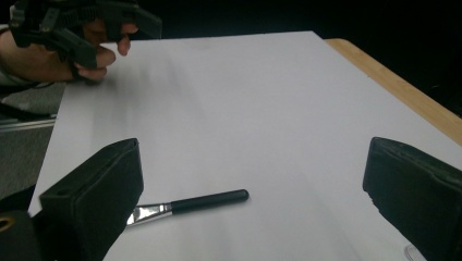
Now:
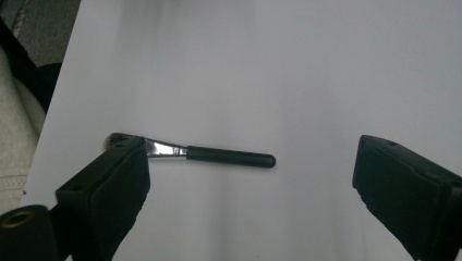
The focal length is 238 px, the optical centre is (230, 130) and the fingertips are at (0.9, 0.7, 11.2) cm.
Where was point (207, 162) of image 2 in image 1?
[191, 212]
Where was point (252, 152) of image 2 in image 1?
[226, 191]
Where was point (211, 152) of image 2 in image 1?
[192, 201]
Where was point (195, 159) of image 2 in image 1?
[179, 211]
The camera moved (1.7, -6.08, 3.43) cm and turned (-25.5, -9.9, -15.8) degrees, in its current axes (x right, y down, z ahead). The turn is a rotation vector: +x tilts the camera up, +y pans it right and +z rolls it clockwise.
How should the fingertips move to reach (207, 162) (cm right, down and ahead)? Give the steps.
Same point in image 1: (191, 212)
Lens distortion: small
Corrected for the turn = (191, 212) rotated by (25.5, 9.9, 15.8) degrees = (228, 96)
Disparity in y = 96 - 162 = -66 px
Pixels from centre = 96 - 130 = -34 px
Depth = (focal length * move down - pixels from centre * move ahead) / disparity = (238 * (-6.08) - (-34) * 3.43) / (-66) = (-1447.04 - (-116.62)) / (-66) = -1330.42 / (-66) = 20.2 cm
Right of the camera = (x - centre x) * depth / focal length = (207 - 230) * 20.2 / 238 = -2.0 cm
Down from the camera = (y - centre y) * depth / focal length = (162 - 130) * 20.2 / 238 = 2.7 cm
From the fingertips = (right, down, depth) - fingertips = (-2.0, 2.7, 20.2) - (0.9, 0.7, 11.2) = (-2.9, 2.0, 9.0) cm
Between the fingers? no
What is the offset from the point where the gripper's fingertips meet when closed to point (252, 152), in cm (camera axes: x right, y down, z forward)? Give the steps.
Same point in image 1: (226, 191)
Lens distortion: small
Corrected for the turn = (226, 191) rotated by (25.5, 9.9, 15.8) degrees = (266, 87)
Disparity in y = 87 - 152 = -65 px
Pixels from centre = 87 - 130 = -43 px
Depth = (focal length * move down - pixels from centre * move ahead) / disparity = (238 * (-6.08) - (-43) * 3.43) / (-65) = (-1447.04 - (-147.49)) / (-65) = -1299.55 / (-65) = 20.0 cm
Right of the camera = (x - centre x) * depth / focal length = (252 - 230) * 20.0 / 238 = 1.8 cm
Down from the camera = (y - centre y) * depth / focal length = (152 - 130) * 20.0 / 238 = 1.8 cm
From the fingertips = (right, down, depth) - fingertips = (1.8, 1.8, 20.0) - (0.9, 0.7, 11.2) = (0.9, 1.1, 8.8) cm
Between the fingers? no
